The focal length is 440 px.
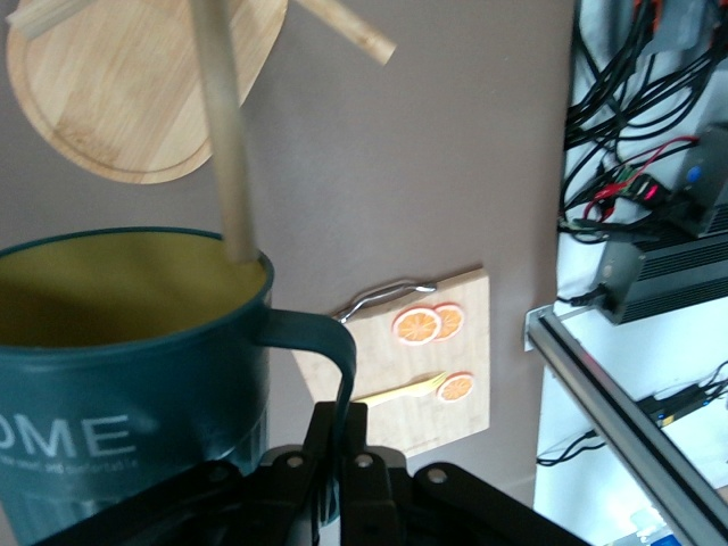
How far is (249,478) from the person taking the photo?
113mm

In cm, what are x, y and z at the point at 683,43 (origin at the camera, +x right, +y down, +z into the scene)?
(26.4, -19.6, 36.6)

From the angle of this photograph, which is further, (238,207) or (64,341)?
(238,207)

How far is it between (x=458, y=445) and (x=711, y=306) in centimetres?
48.0

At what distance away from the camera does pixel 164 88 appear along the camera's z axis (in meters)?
0.311

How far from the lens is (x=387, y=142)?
392 millimetres

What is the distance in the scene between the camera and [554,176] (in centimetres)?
46.5

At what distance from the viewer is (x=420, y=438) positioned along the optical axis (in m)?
0.674

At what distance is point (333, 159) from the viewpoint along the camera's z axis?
1.272 ft

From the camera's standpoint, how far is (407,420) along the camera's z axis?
63.4 cm

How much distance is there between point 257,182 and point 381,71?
0.138 metres

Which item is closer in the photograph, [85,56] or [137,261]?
[137,261]

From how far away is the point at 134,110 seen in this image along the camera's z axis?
31.4 centimetres

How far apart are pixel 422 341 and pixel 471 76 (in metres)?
0.293

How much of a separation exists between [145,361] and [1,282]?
77mm

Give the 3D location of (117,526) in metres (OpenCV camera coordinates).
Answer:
(-0.052, 0.052, 0.091)

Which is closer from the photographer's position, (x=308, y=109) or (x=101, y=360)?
(x=101, y=360)

